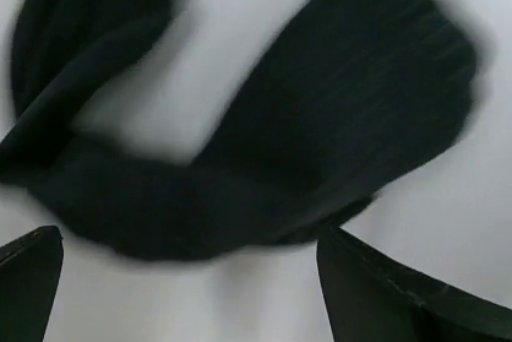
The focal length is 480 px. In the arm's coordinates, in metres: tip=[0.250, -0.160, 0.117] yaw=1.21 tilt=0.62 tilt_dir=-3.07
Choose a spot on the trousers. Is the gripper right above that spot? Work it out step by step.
Trousers: pixel (212, 178)
Spot straight below the gripper: (245, 157)
Gap right in the picture ≈ -0.015 m
Gap up in the picture ≈ -0.010 m
Picture right, in the arm's axes = (cos(yaw), sin(yaw)) = (cos(1.21), sin(1.21)) = (0.353, 0.936)
Picture up, in the arm's axes = (-sin(yaw), cos(yaw)) = (-0.936, 0.353)
Move = gap right × picture right + gap up × picture up = -0.015 × (0.353, 0.936) + (-0.010) × (-0.936, 0.353) = (0.004, -0.018) m
Target = tip + move = (0.250, -0.160) + (0.004, -0.018) = (0.254, -0.178) m
Distance to move = √(0.004² + (-0.018)²) = 0.018 m
Lined up (within 0.02 m)? 0.018 < 0.02, so yes
